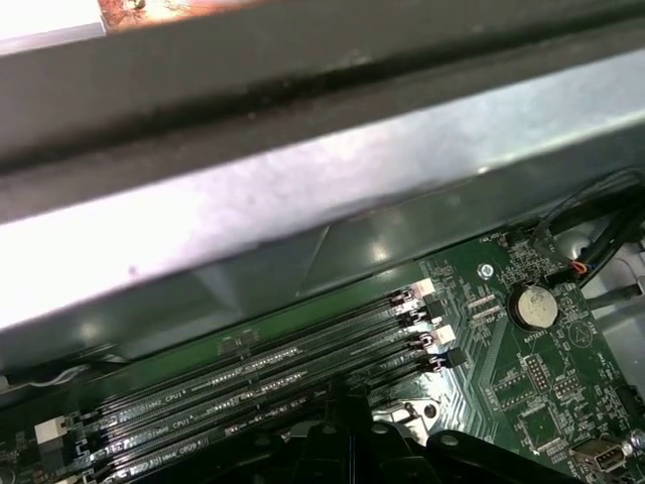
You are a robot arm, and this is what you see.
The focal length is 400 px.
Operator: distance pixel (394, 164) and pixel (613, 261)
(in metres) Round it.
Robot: 0.25 m
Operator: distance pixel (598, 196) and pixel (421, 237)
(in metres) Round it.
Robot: 0.15 m
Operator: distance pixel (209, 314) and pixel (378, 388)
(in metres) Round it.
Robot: 0.08 m
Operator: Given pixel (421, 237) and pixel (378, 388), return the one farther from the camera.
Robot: pixel (378, 388)
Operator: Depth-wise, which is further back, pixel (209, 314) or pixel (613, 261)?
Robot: pixel (613, 261)
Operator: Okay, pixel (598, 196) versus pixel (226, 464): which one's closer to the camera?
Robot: pixel (226, 464)
